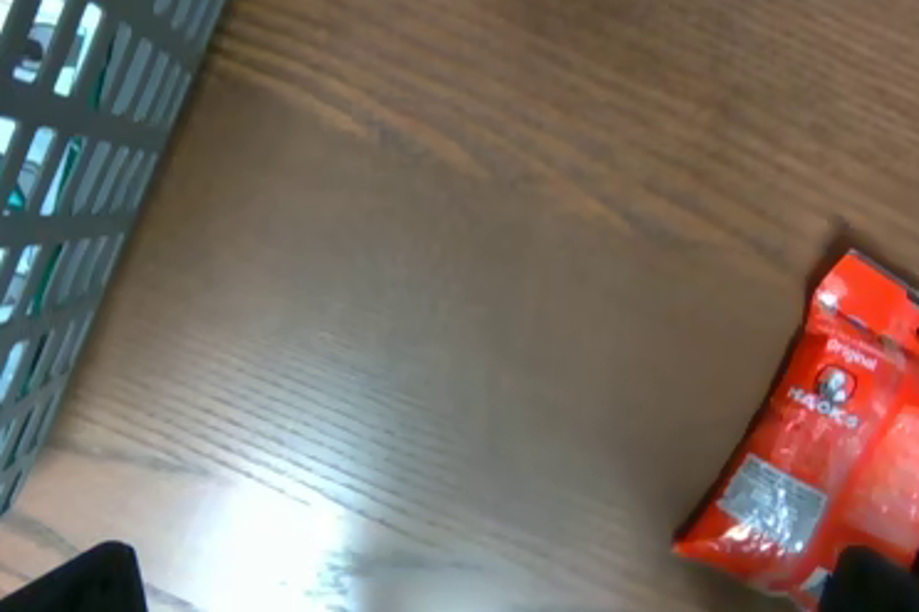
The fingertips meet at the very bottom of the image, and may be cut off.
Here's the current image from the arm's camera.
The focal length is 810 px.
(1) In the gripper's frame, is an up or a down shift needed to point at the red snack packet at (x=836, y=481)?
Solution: down
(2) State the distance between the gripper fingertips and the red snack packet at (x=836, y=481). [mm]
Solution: approximately 334 mm
